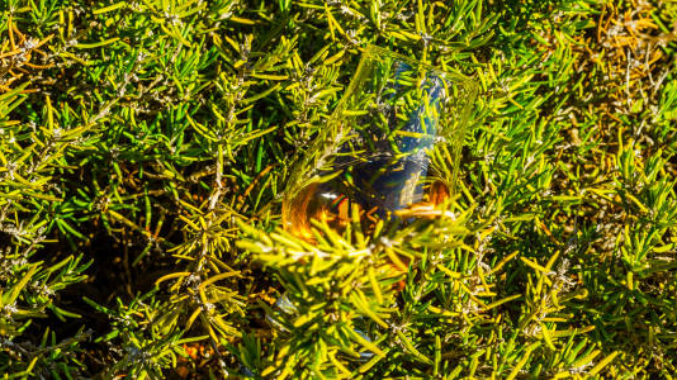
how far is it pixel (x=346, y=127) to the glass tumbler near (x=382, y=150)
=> 0.021 meters.
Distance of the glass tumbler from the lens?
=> 0.448 meters.
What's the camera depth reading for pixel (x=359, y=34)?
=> 0.496 meters.
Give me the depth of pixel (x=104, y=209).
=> 0.484 meters.
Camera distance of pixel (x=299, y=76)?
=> 0.474 meters.
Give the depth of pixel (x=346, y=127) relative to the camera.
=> 0.441 meters.
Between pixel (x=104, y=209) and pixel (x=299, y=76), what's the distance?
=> 0.118 meters.
